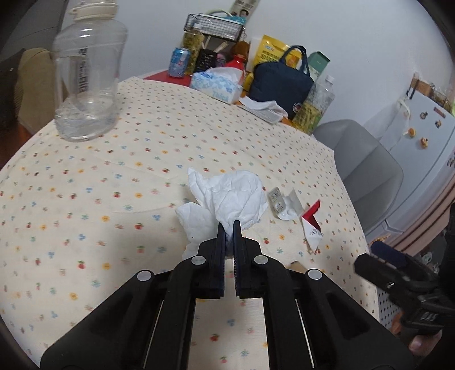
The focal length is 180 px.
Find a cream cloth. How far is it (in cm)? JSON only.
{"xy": [114, 171], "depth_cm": 18.3}
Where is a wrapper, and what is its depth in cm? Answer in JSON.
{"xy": [312, 228], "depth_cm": 22.5}
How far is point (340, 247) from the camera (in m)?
0.229
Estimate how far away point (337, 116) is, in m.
0.872
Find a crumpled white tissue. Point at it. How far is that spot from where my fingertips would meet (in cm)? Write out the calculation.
Where the fingertips would meet: at (226, 227), depth ~ 13.1 cm
Crumpled white tissue: at (227, 199), depth ~ 12.9 cm
Forward = object depth - fingertip depth = 12.9 - 13.1 = -0.2 cm
Right of the fingertips ~ 0.1 cm
Down from the fingertips ~ -2.2 cm
Total distance = sqrt(forward**2 + right**2 + down**2) = sqrt((-0.2)**2 + 0.1**2 + (-2.2)**2) = 2.2 cm
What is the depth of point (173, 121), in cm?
30.2
